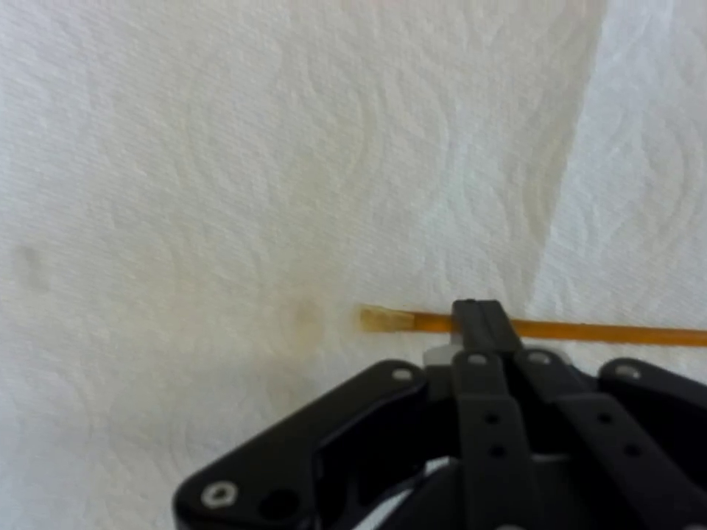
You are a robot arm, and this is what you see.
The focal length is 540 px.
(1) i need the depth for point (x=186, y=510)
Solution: About 82 millimeters
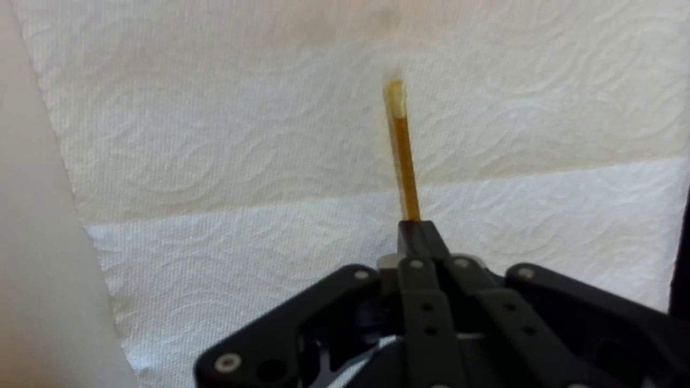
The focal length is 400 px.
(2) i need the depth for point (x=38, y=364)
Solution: About 198 millimeters
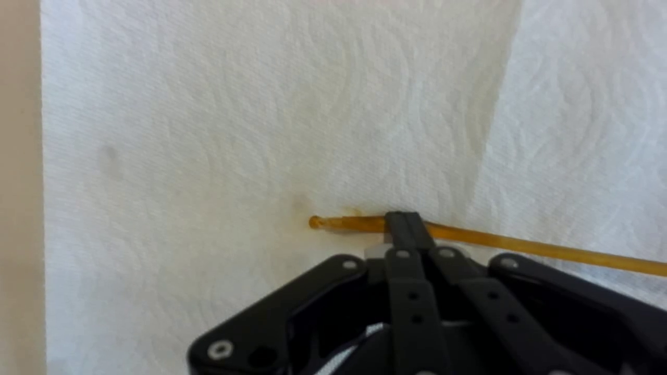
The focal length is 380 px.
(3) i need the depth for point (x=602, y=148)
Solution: About 158 millimeters
